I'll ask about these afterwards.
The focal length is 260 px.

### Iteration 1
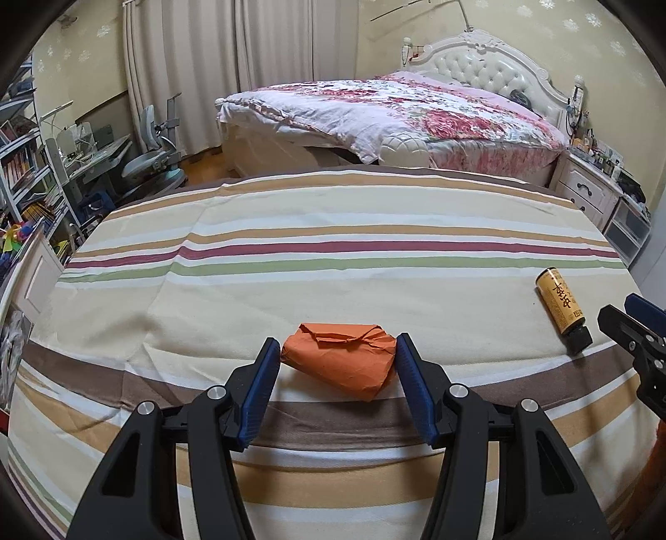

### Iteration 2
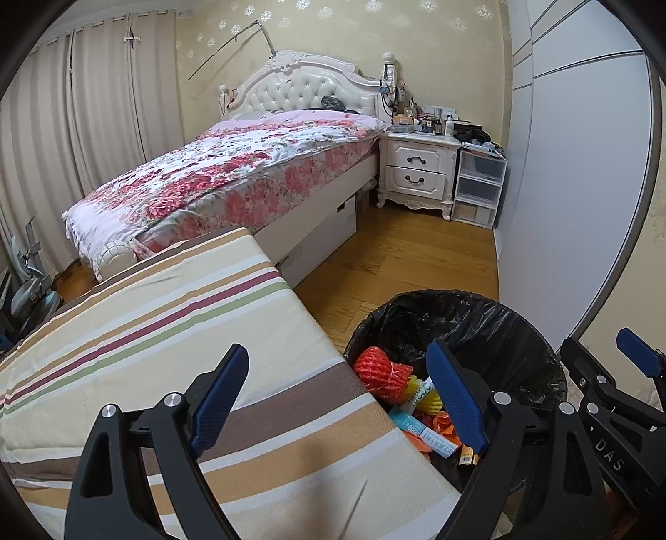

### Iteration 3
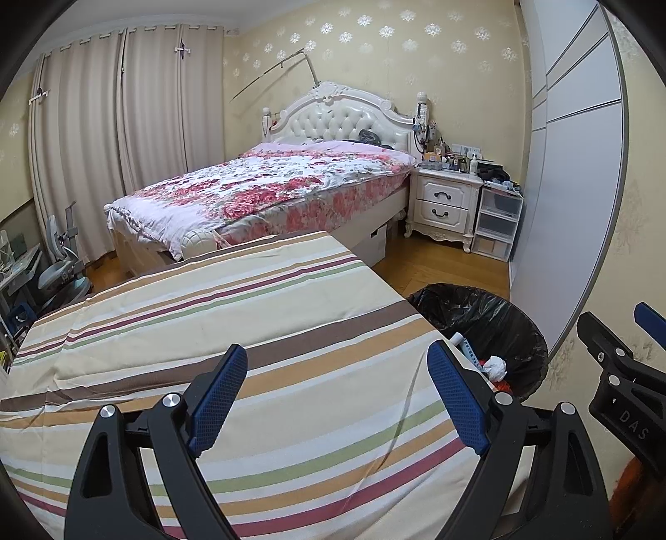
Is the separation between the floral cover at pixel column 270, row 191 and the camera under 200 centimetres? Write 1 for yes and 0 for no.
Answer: 1
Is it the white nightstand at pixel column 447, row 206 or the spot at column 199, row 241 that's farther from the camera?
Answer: My answer is the white nightstand at pixel column 447, row 206.
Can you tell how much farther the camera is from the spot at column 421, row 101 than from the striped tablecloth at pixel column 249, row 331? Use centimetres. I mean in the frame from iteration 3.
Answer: It's 135.6 centimetres deeper.
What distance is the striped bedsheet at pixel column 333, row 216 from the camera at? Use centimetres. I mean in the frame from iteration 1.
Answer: It's about 22.3 centimetres away.
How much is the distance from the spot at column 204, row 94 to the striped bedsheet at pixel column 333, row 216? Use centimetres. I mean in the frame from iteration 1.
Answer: About 255.0 centimetres apart.
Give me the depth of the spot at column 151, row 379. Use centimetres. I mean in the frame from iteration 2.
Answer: Somewhere near 16.2 centimetres.
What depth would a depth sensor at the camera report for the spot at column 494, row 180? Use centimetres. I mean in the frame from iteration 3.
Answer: 144.5 centimetres from the camera.
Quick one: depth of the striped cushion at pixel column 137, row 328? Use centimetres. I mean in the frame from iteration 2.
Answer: 20.4 centimetres or so.
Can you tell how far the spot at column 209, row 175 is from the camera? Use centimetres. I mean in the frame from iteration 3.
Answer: Its depth is about 136.4 centimetres.
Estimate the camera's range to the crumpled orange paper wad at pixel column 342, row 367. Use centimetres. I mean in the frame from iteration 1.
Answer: Around 10.7 centimetres.
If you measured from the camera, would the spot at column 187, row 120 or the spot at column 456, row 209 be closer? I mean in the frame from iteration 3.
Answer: The spot at column 456, row 209, it seems.
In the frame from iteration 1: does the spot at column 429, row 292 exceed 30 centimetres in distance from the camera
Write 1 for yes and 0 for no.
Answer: 0
